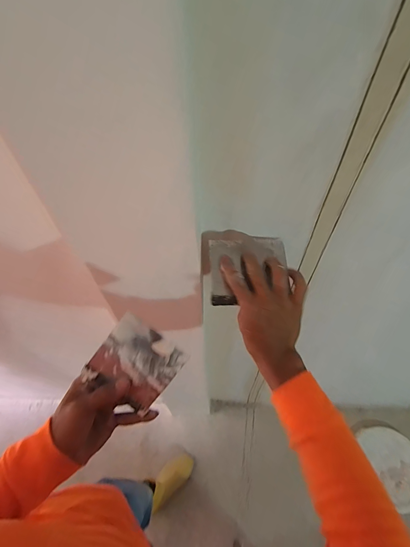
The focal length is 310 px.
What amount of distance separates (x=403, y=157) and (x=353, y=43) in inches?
6.18

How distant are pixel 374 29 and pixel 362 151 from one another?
0.406 ft

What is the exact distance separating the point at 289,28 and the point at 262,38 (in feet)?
0.08

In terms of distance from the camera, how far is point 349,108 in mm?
320

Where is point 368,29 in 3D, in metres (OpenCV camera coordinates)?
(0.140, -0.209, 0.266)

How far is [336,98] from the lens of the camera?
31.3 centimetres

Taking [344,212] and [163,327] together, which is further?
[163,327]

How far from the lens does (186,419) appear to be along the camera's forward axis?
1.37 meters

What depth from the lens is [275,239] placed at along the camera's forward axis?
0.49 m

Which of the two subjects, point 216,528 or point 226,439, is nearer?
point 216,528

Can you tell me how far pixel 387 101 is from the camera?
1.036 ft

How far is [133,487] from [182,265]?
63.3 cm

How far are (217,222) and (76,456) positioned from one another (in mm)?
366

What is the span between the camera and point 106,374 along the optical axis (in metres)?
0.40

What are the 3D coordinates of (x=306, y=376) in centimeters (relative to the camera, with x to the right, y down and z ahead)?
(13.3, 13.5, 40.7)

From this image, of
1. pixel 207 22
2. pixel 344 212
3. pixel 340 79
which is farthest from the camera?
pixel 344 212

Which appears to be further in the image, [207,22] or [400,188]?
[400,188]

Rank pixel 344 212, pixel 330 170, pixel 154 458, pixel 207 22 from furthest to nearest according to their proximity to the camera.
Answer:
pixel 154 458
pixel 344 212
pixel 330 170
pixel 207 22

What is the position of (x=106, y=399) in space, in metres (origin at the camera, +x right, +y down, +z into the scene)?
(-0.121, 0.155, 0.382)

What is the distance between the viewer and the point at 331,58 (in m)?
0.28

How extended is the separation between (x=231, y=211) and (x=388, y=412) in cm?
151.5

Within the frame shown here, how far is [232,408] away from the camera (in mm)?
1378

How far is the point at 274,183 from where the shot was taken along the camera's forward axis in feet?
1.32
